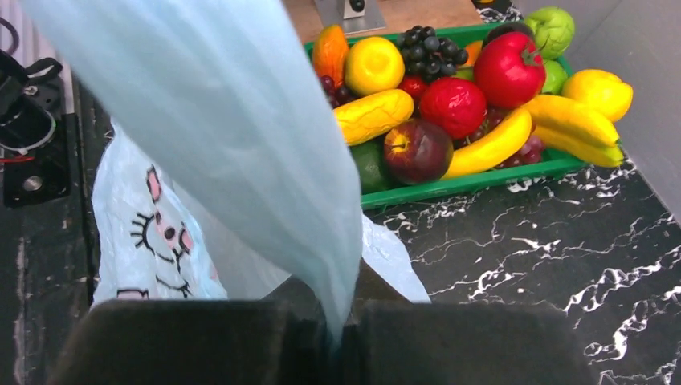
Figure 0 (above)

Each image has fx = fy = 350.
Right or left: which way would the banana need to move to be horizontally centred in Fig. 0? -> Left
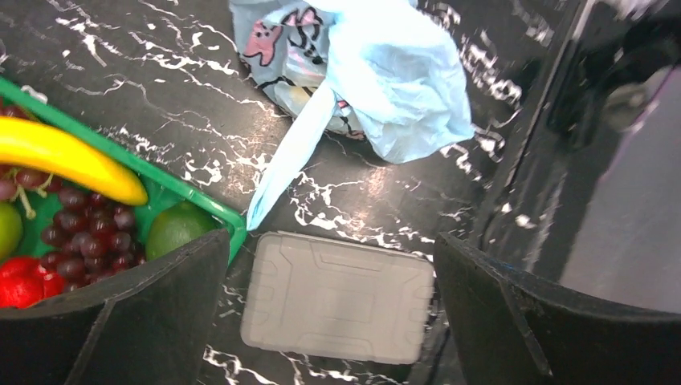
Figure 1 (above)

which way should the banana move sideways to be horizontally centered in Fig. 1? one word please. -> Right
